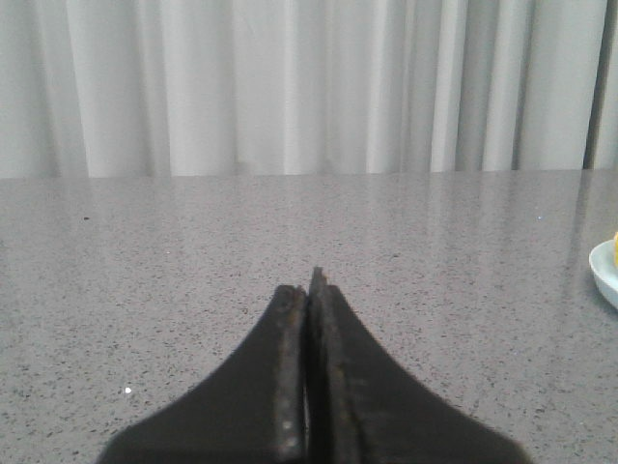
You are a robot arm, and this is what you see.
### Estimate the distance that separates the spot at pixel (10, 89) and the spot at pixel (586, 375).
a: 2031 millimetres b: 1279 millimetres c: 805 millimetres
c

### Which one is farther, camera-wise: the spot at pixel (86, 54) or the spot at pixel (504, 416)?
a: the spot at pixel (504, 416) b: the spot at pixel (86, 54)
b

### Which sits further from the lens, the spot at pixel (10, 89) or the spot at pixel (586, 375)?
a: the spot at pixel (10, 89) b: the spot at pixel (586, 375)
a

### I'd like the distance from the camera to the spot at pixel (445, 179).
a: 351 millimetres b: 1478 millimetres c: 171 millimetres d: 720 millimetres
d

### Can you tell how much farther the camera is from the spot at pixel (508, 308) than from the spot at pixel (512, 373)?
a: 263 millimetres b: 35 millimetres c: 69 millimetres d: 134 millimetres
c

